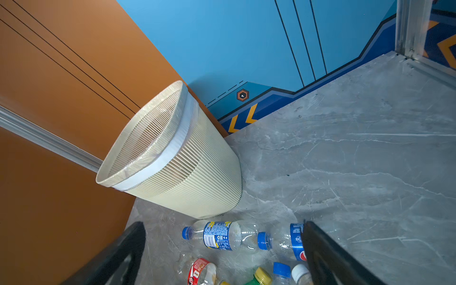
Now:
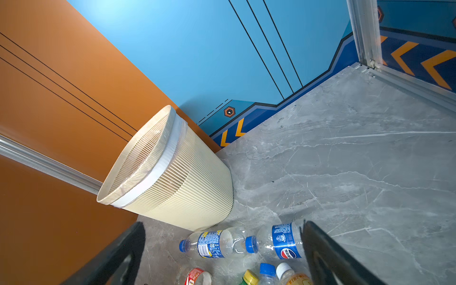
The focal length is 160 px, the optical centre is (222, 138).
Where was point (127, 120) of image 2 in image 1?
[129, 94]
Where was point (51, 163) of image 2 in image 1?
[45, 134]
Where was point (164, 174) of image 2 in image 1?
[175, 158]
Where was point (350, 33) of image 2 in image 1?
[393, 15]
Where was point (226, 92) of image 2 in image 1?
[242, 72]
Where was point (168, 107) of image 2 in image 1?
[179, 83]
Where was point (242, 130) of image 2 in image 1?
[254, 117]
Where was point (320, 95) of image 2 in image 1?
[347, 85]
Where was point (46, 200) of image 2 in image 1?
[40, 173]
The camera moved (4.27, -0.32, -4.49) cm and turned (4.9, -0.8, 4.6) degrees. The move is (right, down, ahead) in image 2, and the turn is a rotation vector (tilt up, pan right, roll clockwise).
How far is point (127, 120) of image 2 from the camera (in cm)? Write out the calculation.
Same point in image 1: (129, 94)
Lens distortion: small
With the camera's turn undone = (129, 94) rotated by (-4.9, 0.8, -4.6) degrees = (131, 116)
Shift in x = 131 - 127 = 4 px, too small to triangulate
Depth by eye ~ 61.7 cm
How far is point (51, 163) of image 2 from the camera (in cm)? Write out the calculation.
Same point in image 1: (45, 134)
Lens distortion: small
With the camera's turn undone = (45, 134) rotated by (-4.9, 0.8, -4.6) degrees = (50, 162)
Shift in x = 50 - 51 = -1 px, too small to triangulate
Depth by eye ~ 70.4 cm
